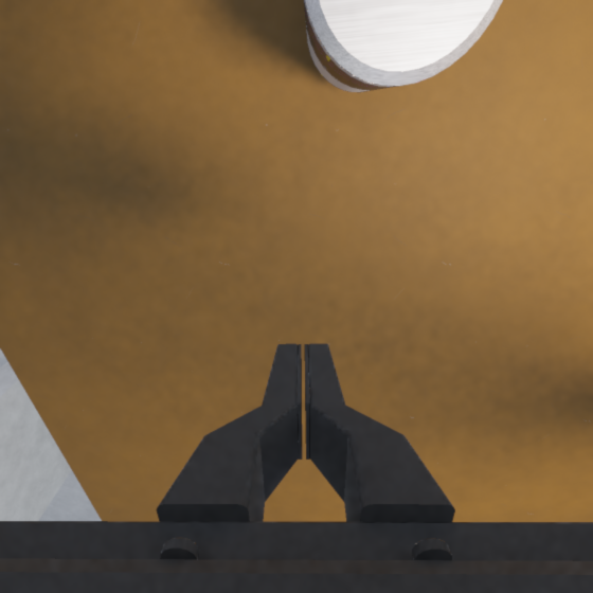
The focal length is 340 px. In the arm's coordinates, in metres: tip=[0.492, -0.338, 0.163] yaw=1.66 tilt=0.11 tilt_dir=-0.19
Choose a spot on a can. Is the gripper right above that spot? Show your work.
Can: at (391, 38)
Going straight down, the gripper lands at: (309, 202)
Error right in the picture ≈ 0.028 m
Error up in the picture ≈ 0.085 m
Picture right, in the arm's axes = (cos(yaw), sin(yaw)) = (cos(1.66), sin(1.66)) = (-0.089, 0.996)
Picture up, in the arm's axes = (-sin(yaw), cos(yaw)) = (-0.996, -0.089)
Move = error right × picture right + error up × picture up = 0.028 × (-0.089, 0.996) + 0.085 × (-0.996, -0.089) = (-0.087, 0.020) m
Target = tip + move = (0.492, -0.338) + (-0.087, 0.020) = (0.405, -0.318) m
Distance to move = √((-0.087)² + 0.020²) = 0.089 m
Lined up (within 0.02 m)? 0.089 ≥ 0.02, so no
